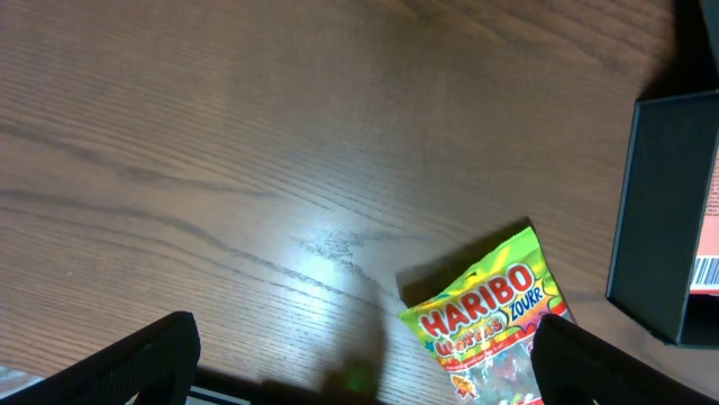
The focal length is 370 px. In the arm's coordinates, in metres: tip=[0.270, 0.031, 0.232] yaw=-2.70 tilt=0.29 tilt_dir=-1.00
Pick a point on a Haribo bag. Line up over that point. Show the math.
Haribo bag: pixel (475, 324)
Going straight down, the gripper lands at: (371, 195)
Error right in the picture ≈ 0.095 m
Error up in the picture ≈ -0.110 m
Picture right, in the arm's axes = (cos(yaw), sin(yaw)) = (cos(-2.70), sin(-2.70)) = (-0.904, -0.427)
Picture up, in the arm's axes = (-sin(yaw), cos(yaw)) = (0.427, -0.904)
Move = error right * picture right + error up * picture up = 0.095 * (-0.904, -0.427) + (-0.110) * (0.427, -0.904) = (-0.133, 0.059) m
Goal = tip + move = (0.270, 0.031) + (-0.133, 0.059) = (0.137, 0.090) m
Distance to move = sqrt((-0.133)^2 + 0.059^2) = 0.145 m
Already lined up (within 0.02 m)? 0.145 >= 0.02, so no
